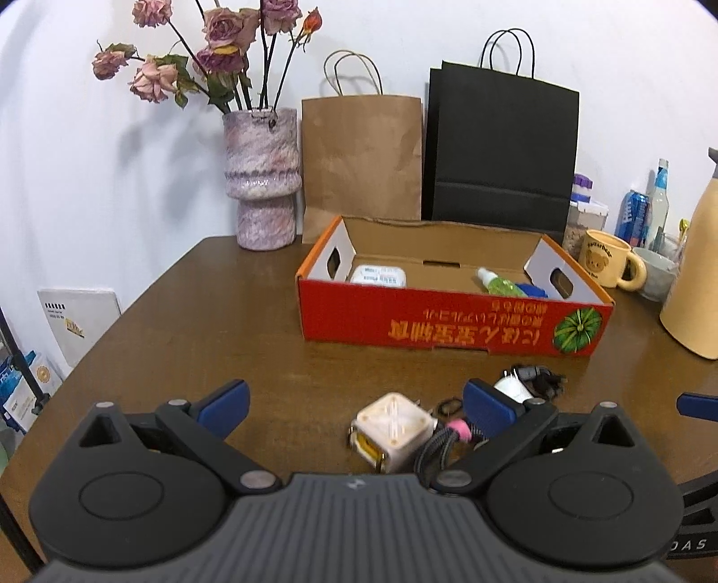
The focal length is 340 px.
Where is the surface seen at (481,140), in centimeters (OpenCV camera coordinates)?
(19.5, -25.1, 46.1)

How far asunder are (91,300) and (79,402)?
72.5 cm

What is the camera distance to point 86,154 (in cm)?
55.8

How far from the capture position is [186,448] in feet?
0.229

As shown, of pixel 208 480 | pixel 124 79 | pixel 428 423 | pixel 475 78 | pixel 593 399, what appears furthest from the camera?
pixel 124 79

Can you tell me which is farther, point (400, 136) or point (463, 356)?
point (400, 136)

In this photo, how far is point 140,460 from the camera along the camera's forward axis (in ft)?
0.185

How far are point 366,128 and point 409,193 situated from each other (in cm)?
13.5

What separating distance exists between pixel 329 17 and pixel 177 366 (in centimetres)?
61.5

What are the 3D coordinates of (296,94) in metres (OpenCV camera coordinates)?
(-0.113, -0.379, 0.528)

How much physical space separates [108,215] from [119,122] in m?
0.234

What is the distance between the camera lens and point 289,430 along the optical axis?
24.2 cm

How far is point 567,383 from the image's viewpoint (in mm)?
281

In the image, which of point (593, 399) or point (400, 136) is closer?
point (593, 399)

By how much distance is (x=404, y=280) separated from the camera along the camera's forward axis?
37.6cm

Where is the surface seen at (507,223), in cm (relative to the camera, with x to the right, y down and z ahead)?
(25.4, -13.0, 52.1)

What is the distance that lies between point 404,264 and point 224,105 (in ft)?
1.290

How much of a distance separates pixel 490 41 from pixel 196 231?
2.367 ft

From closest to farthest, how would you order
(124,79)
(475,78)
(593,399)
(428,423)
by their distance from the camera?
1. (428,423)
2. (593,399)
3. (475,78)
4. (124,79)

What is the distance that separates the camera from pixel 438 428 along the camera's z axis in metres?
0.231

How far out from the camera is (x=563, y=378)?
0.857ft

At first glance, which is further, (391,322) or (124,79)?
(124,79)

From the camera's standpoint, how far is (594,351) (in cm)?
32.1
